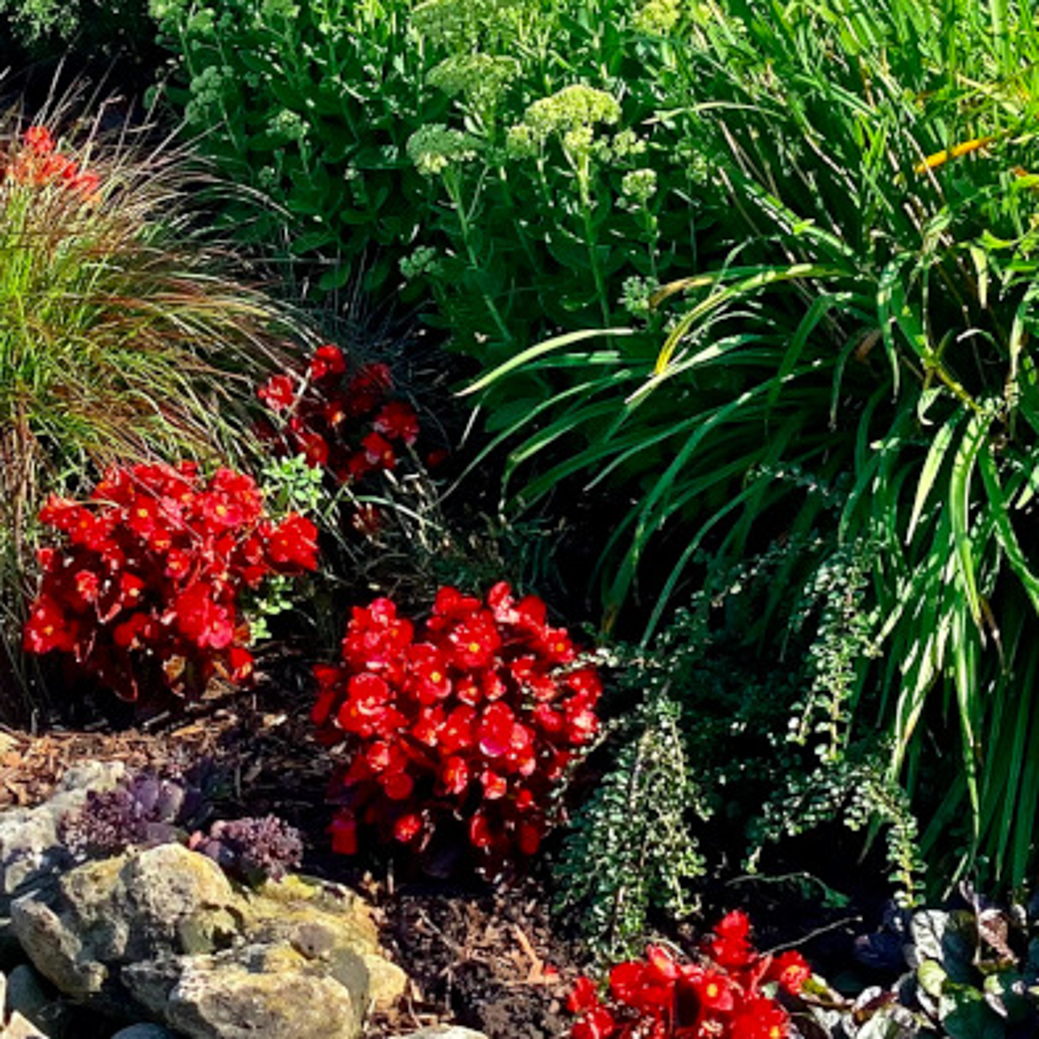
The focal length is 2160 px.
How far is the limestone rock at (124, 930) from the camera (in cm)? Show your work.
Edge pixels: (31, 963), (222, 872)
Actual size ≈ 29.1 cm
Size in pixels = sqrt((222 - 31)^2 + (963 - 872)^2) = 212 px
Depth = focal length * actual size / size in pixels = 2160 * 29.1 / 212 = 296.5 cm
